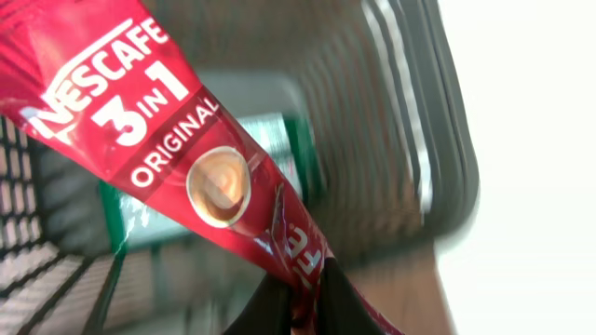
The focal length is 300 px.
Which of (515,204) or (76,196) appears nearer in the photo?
(76,196)

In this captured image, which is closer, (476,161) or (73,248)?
(476,161)

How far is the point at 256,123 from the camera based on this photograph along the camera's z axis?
0.456m

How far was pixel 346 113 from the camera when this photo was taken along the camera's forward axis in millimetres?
421

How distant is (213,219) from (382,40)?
34.3 cm

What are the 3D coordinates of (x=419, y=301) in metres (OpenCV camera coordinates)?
(0.234, 0.264, 0.591)

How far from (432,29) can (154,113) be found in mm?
328

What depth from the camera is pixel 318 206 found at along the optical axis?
1.503ft

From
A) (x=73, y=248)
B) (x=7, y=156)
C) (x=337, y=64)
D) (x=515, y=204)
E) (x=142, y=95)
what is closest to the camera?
(x=142, y=95)

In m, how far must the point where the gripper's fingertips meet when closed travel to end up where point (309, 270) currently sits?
0.019

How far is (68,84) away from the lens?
0.200ft

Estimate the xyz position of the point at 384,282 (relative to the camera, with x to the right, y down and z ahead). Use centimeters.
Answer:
(15.6, 21.3, 56.1)

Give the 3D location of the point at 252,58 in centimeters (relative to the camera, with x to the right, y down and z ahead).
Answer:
(-6.9, -15.9, 43.8)

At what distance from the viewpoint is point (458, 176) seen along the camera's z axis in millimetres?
303

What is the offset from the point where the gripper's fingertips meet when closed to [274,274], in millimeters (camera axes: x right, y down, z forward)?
(-5, -8, -22)

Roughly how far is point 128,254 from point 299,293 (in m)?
0.372

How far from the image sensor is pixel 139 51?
0.068 metres

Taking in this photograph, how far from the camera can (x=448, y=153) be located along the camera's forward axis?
30.9 cm

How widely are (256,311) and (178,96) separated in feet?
0.166

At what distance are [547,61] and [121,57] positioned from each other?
1.760ft

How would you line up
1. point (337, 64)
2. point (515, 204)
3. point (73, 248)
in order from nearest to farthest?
point (73, 248), point (337, 64), point (515, 204)

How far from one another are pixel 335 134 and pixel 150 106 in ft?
1.280

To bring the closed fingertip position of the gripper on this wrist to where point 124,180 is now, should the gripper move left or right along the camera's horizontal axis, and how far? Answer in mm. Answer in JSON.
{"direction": "left", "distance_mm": 36}

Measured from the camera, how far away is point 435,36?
12.32 inches

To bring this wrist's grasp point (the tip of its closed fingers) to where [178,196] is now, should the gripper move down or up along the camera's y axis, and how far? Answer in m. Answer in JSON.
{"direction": "up", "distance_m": 0.027}

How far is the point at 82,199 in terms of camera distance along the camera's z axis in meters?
0.360

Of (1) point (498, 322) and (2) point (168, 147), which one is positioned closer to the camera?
(2) point (168, 147)
